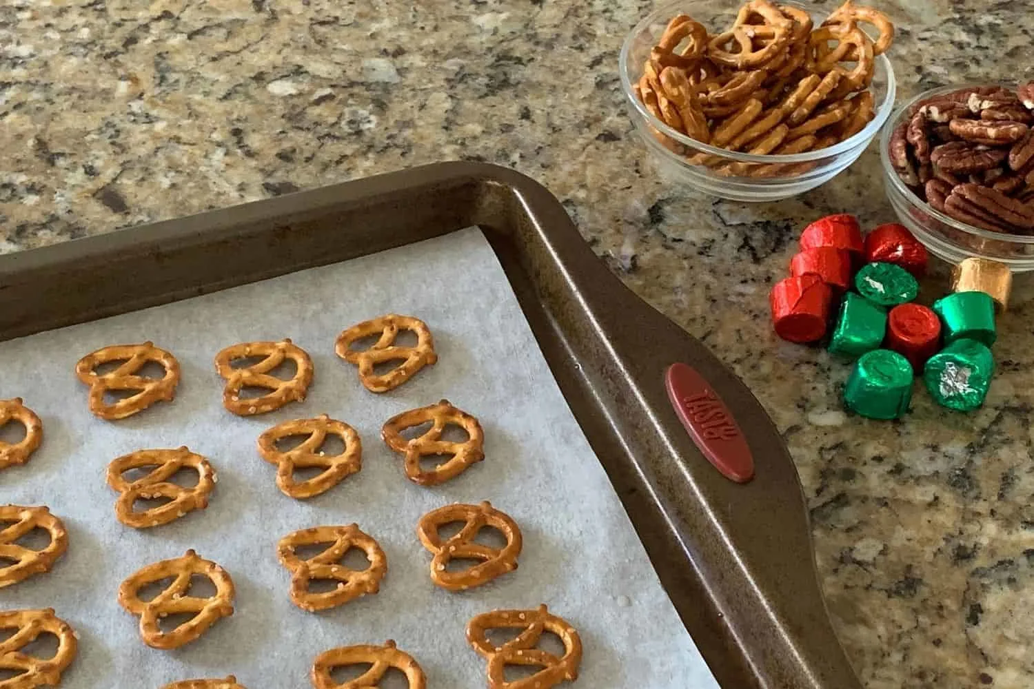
How broad is the mini pretzel located at (178, 599)? Measure in inches.
around 1.6 inches
How long is the red oval emblem on pan located at (709, 422) physically? Measure in inches.
around 2.1 inches
From the camera, how far is the red foil-wrapped candy located at (800, 308)? Measure in inches.
around 26.7 inches
Tell me the actual length of the pecan half located at (965, 157). Measure in inches.
around 1.3 inches
